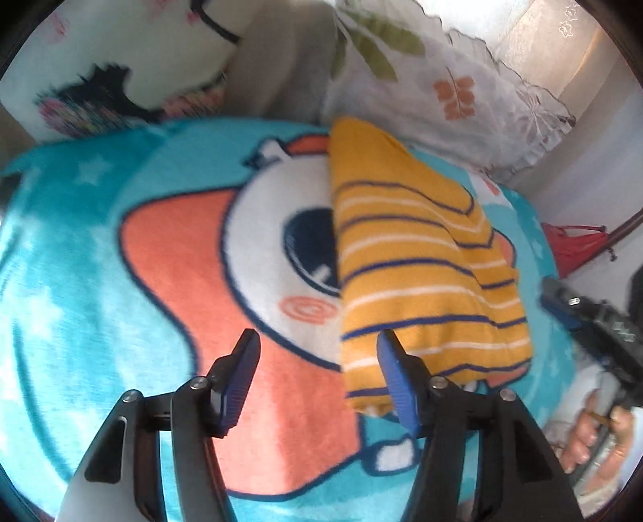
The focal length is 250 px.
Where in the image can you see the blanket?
[80,281]

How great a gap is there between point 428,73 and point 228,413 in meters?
0.356

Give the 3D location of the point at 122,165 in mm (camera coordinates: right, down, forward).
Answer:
(-225, -111, 199)

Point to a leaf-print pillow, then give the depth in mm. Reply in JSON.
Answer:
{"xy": [443, 80], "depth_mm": 222}

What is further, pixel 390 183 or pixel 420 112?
pixel 420 112

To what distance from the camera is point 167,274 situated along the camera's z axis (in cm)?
17.6

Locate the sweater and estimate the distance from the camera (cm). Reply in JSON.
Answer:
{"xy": [423, 257], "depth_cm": 17.9}

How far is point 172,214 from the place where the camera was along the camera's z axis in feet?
0.650

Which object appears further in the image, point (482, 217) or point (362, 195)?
point (482, 217)

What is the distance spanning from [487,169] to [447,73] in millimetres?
260

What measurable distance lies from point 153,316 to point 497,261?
313mm

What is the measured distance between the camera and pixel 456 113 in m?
0.270

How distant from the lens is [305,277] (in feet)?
0.690

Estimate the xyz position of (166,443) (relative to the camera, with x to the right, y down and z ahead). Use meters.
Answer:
(-0.115, 0.135, 0.119)

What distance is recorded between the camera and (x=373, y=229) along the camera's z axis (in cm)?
18.9

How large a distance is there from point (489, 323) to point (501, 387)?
145 millimetres

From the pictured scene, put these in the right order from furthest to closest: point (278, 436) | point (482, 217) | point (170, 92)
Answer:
1. point (482, 217)
2. point (170, 92)
3. point (278, 436)

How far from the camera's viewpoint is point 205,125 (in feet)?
0.837

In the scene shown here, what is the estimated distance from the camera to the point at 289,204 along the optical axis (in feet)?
0.776

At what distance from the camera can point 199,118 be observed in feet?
0.843
